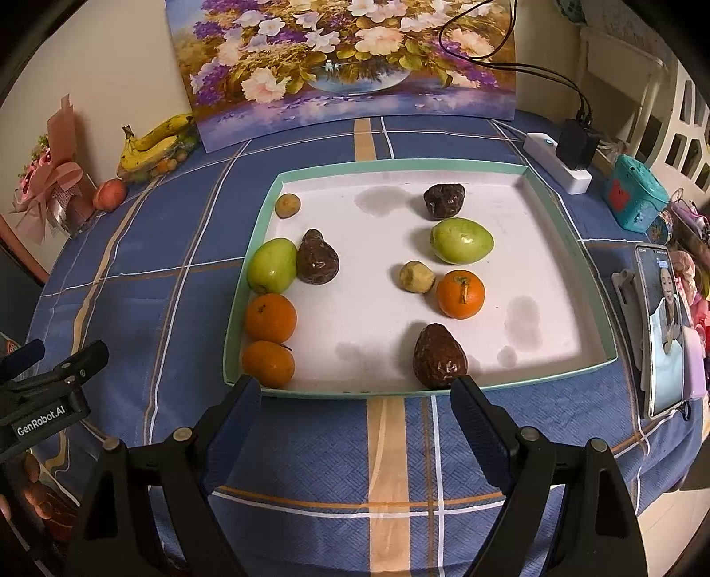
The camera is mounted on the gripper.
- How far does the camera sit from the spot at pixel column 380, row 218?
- around 25.3cm
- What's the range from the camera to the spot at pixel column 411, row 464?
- around 15.0cm
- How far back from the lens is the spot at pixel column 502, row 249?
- around 22.0cm
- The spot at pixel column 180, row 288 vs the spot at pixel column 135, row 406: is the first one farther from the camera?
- yes
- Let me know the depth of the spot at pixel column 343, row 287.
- around 22.0cm
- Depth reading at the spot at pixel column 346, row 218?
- around 25.9cm
